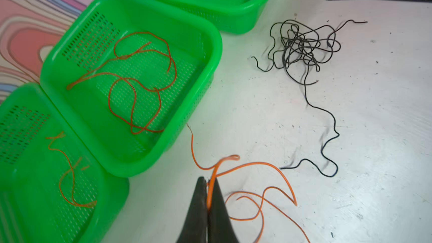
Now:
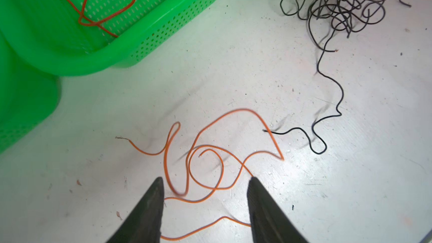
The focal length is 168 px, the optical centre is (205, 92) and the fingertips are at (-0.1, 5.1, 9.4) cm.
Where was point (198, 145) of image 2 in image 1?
[232, 196]
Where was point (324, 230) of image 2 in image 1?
out of view
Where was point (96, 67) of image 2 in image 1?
[151, 161]
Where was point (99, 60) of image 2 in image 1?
[152, 155]
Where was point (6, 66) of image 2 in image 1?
[103, 181]
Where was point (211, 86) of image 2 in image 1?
[227, 144]
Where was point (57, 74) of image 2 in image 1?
[129, 177]
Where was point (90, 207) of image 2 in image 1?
out of view
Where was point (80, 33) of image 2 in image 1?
[133, 139]
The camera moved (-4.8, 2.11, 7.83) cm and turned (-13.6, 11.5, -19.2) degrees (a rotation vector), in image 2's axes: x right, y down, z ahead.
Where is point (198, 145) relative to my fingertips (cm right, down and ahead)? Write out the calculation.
Match in image 1: (232, 196)
Lens distortion: small, but non-square pixels can throw off triangulation
Depth by eye ≈ 21.9 cm
Right of the camera ≈ -1.0 cm
Down from the camera ≈ 6.5 cm
Offset = (right, down, depth) - fingertips = (-1.0, 6.5, 21.9) - (-0.1, 5.1, 9.4) = (-0.9, 1.4, 12.5) cm
Is that point where the fingertips would close? no
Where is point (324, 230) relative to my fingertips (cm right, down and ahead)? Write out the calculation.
Match in image 1: out of view, so can't triangulate
Depth by eye ≈ 20.3 cm
Right of the camera ≈ 14.3 cm
Down from the camera ≈ 15.6 cm
Offset = (right, down, depth) - fingertips = (14.3, 15.6, 20.3) - (-0.1, 5.1, 9.4) = (14.4, 10.5, 10.9) cm
Is that point where the fingertips would close? no
